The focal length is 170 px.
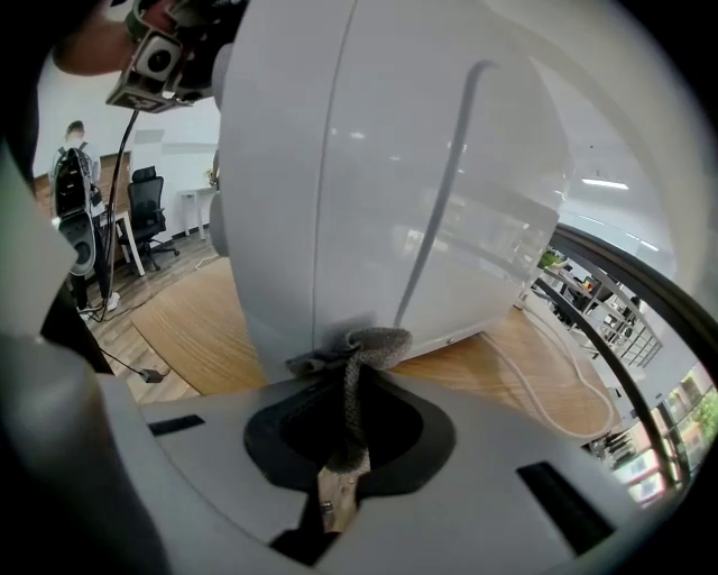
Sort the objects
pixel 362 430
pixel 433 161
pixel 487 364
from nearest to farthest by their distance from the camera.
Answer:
pixel 433 161 < pixel 362 430 < pixel 487 364

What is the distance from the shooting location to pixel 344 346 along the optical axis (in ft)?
0.34

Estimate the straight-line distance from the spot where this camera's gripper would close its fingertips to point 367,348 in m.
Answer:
0.02

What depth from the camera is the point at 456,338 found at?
0.529ft

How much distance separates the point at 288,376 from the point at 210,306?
5.80 inches

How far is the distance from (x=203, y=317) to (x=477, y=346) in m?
0.34

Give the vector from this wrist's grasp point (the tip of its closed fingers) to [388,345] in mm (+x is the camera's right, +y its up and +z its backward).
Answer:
(27, 13, -2)

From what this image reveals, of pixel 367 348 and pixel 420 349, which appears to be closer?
pixel 367 348

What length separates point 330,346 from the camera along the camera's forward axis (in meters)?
0.11

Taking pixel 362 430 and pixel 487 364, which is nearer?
pixel 362 430

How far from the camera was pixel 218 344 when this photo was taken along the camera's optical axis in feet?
0.45

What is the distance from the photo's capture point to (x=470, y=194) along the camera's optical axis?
2.60 inches

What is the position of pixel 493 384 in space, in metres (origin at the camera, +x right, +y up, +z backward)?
(0.147, -0.108, -0.142)

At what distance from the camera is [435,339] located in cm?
14.2

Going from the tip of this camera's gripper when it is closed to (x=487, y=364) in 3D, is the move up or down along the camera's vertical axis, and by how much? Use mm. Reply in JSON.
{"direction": "down", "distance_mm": 42}

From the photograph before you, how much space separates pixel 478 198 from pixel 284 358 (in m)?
0.15

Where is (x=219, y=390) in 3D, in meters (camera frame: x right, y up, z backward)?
(-0.117, -0.088, -0.105)

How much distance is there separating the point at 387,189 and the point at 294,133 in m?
0.03

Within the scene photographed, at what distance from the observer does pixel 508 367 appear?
16.2 centimetres

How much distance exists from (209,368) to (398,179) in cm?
19.7

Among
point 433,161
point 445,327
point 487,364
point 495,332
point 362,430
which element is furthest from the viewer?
point 495,332

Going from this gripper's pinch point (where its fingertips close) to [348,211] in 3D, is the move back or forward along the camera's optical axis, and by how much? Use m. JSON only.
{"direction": "back", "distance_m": 0.052}

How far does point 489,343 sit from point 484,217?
19.8 centimetres

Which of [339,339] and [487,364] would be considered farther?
[487,364]

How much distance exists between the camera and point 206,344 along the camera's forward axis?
0.13 metres

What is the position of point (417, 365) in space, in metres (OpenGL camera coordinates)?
(0.059, -0.079, -0.155)

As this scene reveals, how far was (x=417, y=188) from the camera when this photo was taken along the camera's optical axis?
0.187ft
